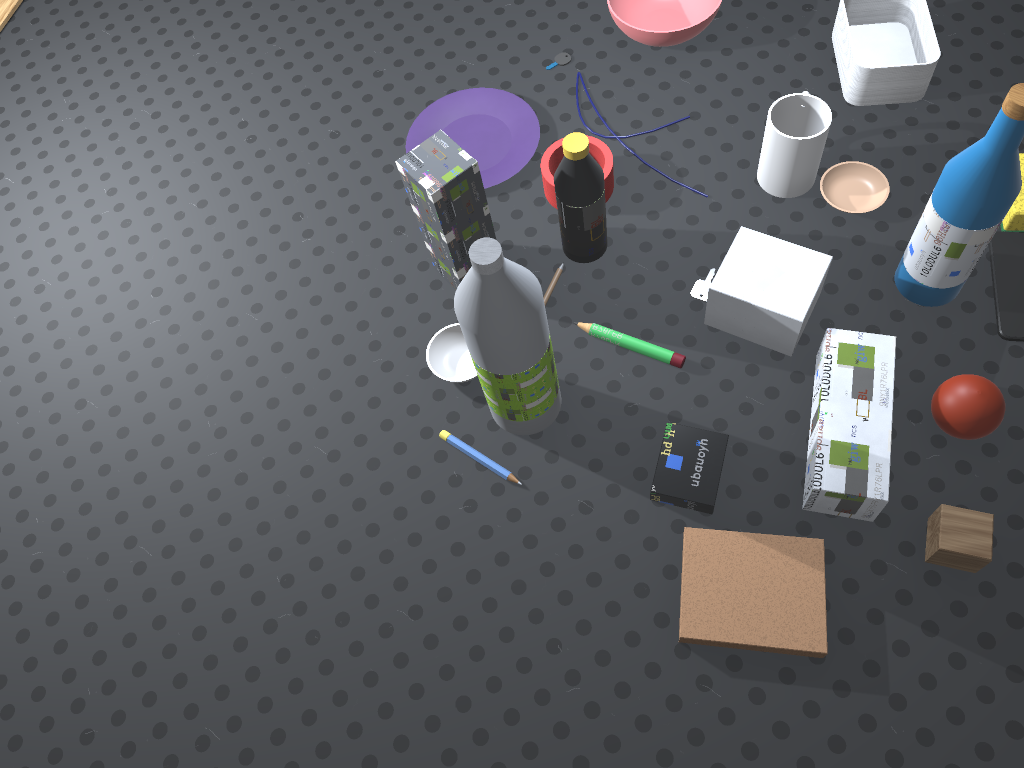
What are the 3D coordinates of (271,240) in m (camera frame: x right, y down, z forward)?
(-0.343, -0.204, 1.204)

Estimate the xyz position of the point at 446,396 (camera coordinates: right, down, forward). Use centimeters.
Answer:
(-8.1, 1.6, 105.1)

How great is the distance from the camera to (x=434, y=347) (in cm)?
106.4

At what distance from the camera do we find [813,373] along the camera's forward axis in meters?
1.001

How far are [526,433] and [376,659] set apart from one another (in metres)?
0.305

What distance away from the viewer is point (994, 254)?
3.387 feet

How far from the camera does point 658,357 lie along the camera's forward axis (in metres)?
1.024

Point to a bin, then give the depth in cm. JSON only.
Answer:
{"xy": [884, 45], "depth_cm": 121.7}

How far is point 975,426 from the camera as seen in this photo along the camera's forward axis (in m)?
0.891

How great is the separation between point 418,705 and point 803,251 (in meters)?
0.666

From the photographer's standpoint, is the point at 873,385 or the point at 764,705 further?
the point at 873,385

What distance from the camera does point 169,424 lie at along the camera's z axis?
1.086m

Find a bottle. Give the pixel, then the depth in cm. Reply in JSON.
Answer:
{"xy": [581, 201], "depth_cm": 100.5}

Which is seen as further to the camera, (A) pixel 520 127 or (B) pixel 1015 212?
(A) pixel 520 127

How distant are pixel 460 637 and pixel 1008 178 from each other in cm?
73.0

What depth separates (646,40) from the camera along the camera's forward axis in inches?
48.51

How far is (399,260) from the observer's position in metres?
1.158

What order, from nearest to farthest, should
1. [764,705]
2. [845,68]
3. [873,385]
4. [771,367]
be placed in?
[764,705] → [873,385] → [771,367] → [845,68]

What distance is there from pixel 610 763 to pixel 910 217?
2.492ft
